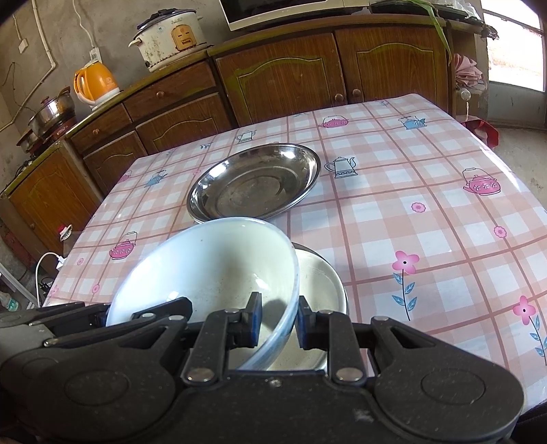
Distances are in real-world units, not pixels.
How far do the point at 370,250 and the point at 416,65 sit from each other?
0.684 m

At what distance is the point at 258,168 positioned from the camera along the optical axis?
417 millimetres

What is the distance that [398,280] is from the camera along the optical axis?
221 mm

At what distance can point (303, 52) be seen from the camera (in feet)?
1.876

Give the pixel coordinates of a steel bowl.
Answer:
[325,273]

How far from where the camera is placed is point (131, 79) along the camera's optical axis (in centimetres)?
99.6

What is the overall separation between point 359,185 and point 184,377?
0.328 metres

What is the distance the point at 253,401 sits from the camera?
0.155 ft

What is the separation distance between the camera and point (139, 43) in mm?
642

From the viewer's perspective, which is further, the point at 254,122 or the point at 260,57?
the point at 254,122

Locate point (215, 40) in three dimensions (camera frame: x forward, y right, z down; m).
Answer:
(0.876, -0.270, -0.915)

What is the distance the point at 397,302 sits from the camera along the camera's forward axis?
0.678ft

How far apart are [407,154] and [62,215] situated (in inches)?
51.22

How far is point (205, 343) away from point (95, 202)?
124.4 cm

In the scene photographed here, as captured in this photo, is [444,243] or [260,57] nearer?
[444,243]

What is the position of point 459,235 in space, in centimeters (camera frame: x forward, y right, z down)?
(22.8, 20.4, -0.5)

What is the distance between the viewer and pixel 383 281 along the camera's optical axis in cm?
22.5

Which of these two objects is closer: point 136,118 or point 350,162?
point 350,162
